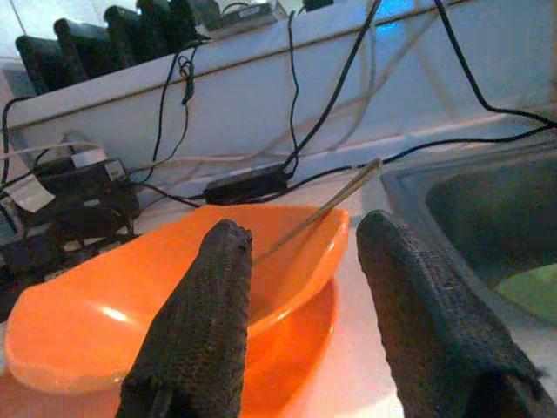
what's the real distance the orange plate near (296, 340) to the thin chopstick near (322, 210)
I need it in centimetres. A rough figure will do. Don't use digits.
eight centimetres

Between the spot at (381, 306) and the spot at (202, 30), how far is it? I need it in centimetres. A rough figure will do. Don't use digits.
forty-eight centimetres

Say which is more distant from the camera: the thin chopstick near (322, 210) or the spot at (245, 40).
the spot at (245, 40)

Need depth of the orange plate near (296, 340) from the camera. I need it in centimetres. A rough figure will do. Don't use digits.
twenty centimetres

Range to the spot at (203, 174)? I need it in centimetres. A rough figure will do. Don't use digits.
fifty-nine centimetres

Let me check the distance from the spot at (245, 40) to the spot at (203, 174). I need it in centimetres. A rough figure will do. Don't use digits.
twenty-two centimetres

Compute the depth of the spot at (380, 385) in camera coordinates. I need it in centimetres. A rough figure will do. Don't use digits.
eighteen centimetres

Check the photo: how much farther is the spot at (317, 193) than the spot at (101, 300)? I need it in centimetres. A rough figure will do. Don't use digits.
twenty-four centimetres

